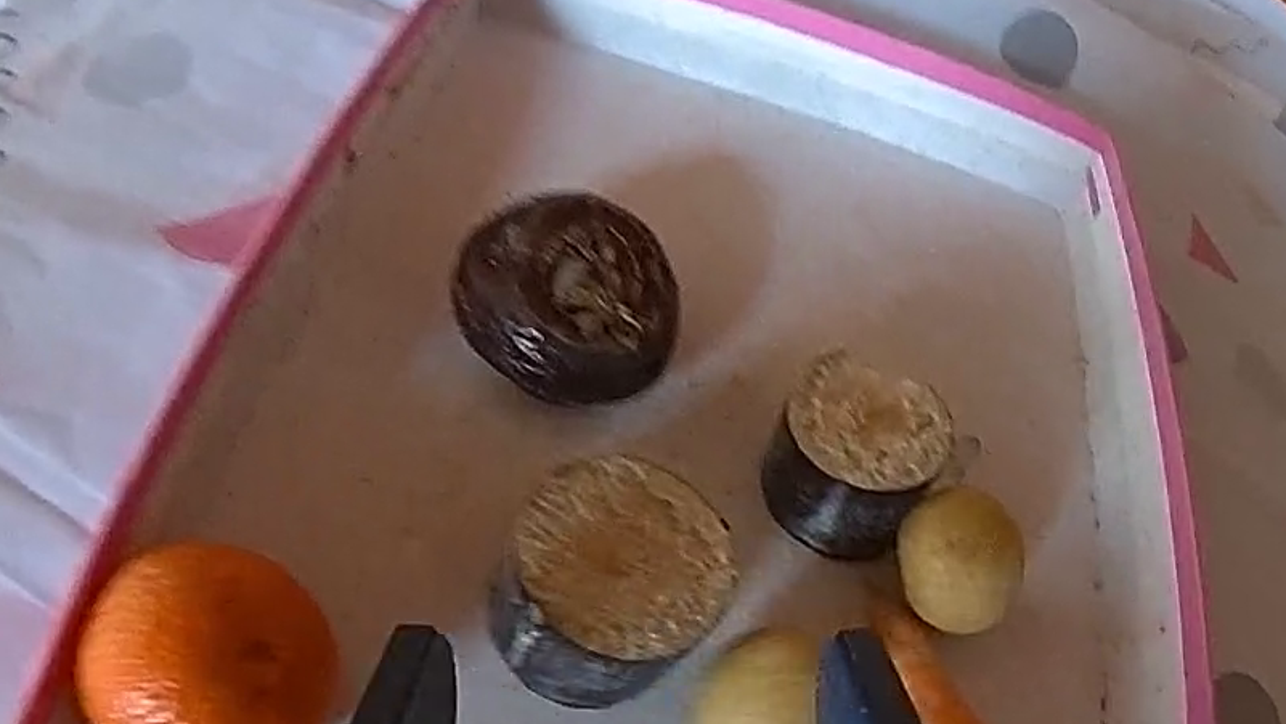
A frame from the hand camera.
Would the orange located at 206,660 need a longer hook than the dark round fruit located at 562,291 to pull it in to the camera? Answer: no
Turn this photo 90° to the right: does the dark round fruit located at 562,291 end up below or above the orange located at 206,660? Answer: below
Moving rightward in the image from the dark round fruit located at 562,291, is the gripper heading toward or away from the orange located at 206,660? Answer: away from
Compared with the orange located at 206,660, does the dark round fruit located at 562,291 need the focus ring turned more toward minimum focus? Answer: no
